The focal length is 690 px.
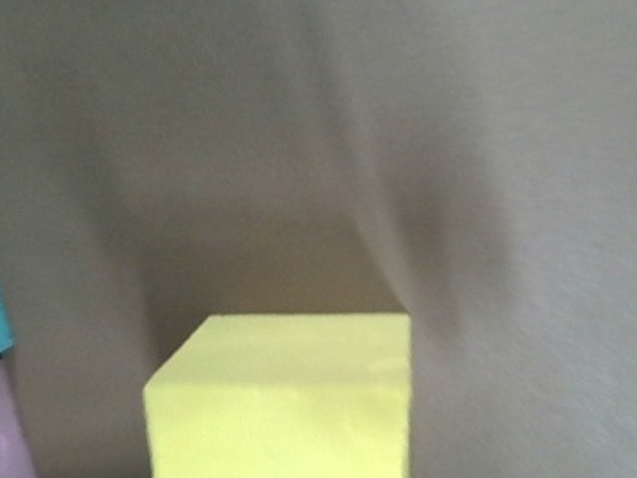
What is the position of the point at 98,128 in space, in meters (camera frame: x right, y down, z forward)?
(-0.065, -0.033, 0.215)

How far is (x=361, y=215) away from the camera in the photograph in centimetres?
20.9

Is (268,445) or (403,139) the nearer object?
(268,445)

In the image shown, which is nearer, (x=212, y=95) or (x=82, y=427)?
(x=212, y=95)

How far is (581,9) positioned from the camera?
0.624 feet

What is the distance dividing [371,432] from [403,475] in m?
0.012

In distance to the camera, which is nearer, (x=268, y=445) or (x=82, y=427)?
(x=268, y=445)

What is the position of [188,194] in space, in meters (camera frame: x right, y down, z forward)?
(-0.039, -0.013, 0.215)

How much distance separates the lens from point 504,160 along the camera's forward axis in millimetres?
200

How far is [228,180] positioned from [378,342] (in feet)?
0.228

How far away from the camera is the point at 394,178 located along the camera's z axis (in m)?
0.206

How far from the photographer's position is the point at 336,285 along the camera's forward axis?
21.4cm

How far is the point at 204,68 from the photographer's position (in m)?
0.208

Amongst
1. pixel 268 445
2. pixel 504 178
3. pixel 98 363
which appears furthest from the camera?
pixel 98 363

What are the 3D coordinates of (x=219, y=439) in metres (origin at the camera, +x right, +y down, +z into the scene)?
(-0.021, 0.043, 0.150)

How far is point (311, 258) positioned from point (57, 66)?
0.093 m

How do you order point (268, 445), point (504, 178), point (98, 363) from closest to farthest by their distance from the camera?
point (268, 445)
point (504, 178)
point (98, 363)

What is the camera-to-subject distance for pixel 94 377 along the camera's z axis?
0.229 metres

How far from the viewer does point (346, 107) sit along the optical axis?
0.204 meters

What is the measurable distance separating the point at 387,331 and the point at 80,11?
0.419ft

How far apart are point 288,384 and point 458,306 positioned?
3.21 inches

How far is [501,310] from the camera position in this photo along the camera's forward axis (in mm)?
208

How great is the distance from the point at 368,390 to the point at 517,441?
0.316 ft
